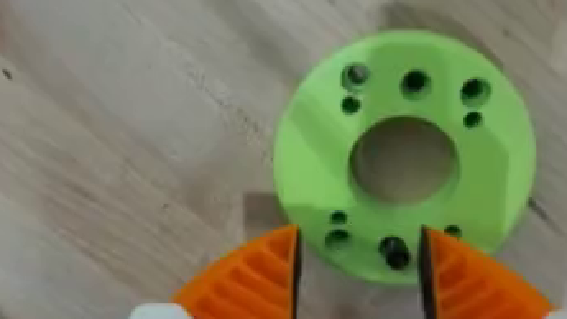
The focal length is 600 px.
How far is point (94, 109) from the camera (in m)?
0.22
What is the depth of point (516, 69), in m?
0.21
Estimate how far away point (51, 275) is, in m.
0.24
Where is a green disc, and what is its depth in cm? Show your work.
Location: (411, 73)
Edge pixels: (282, 202), (525, 107)
Apparent span = √((525 − 282)² + (202 − 107)²) = 261 px
Actual span ≈ 8.9 cm
Distance = focal length × actual span ÷ apparent span = 600 × 8.9 ÷ 261 = 20.5 cm
